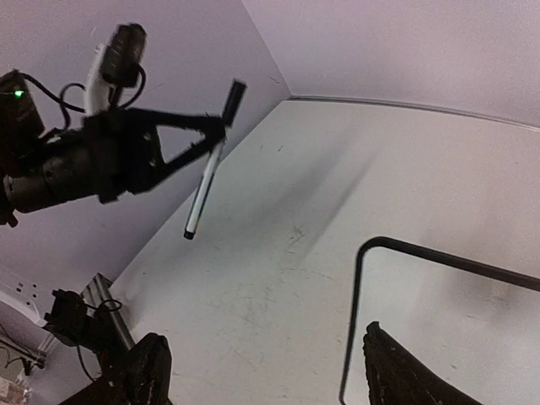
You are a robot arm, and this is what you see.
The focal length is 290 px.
**Estimate the camera's range to pixel x=282, y=108. Give it in cm. Format: JSON**
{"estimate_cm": 80.4}

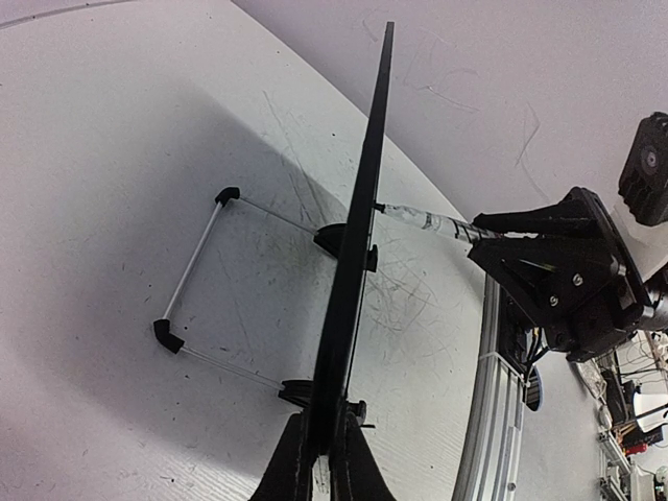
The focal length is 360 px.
**Estimate the camera's range to pixel x=399, y=385. Give it in cm. Format: JSON**
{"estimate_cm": 32.7}

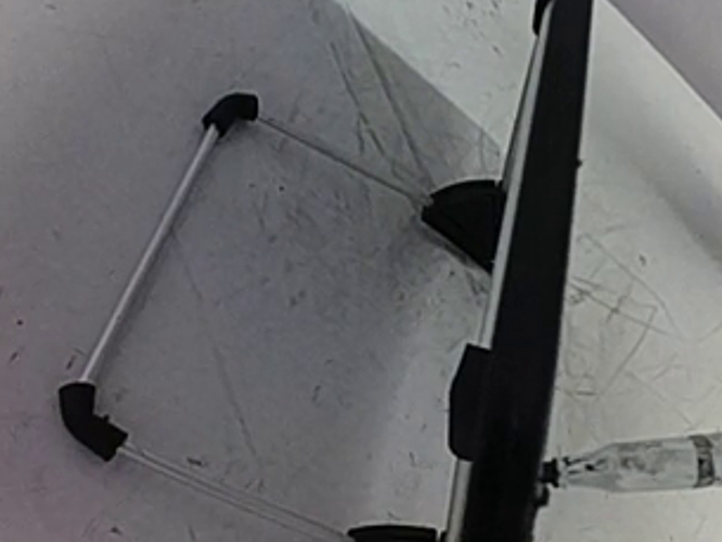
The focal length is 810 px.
**Estimate the camera's range to pixel x=368, y=81. Give it in cm. Format: JSON**
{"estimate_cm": 37.9}

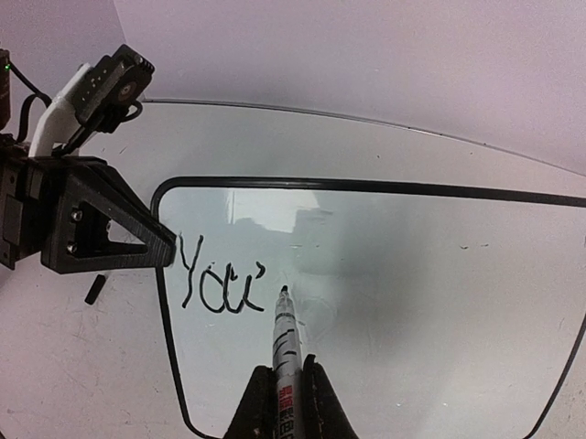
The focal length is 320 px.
**Estimate the camera's range to pixel x=366, y=348. Give it in cm. Format: JSON**
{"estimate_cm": 17.1}

